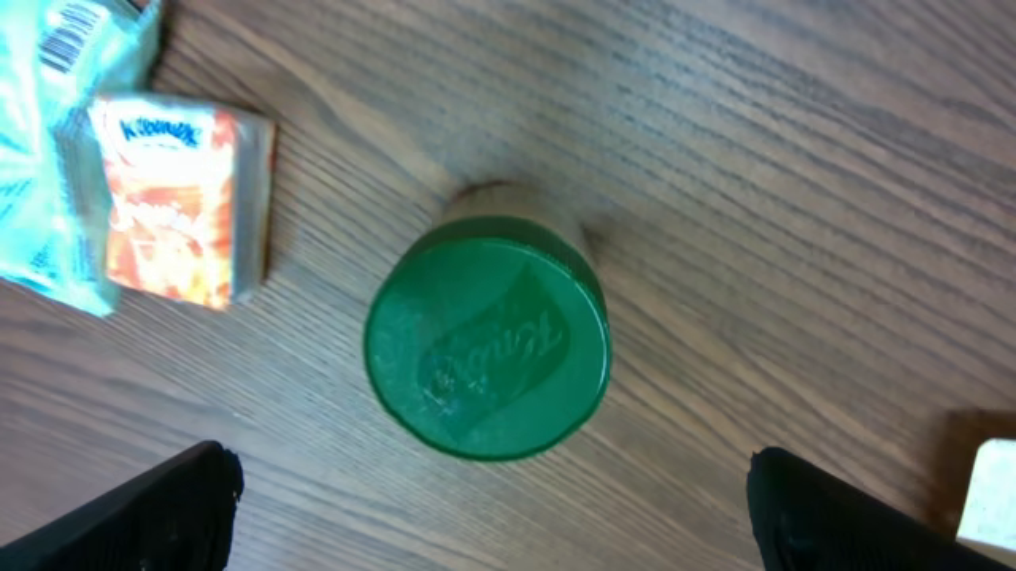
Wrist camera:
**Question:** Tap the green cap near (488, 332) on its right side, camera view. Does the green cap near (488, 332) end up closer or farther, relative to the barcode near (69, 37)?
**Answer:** closer

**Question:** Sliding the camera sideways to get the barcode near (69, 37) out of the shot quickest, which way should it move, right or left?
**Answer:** right

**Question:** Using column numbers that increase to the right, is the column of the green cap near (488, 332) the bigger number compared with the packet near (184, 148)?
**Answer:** yes

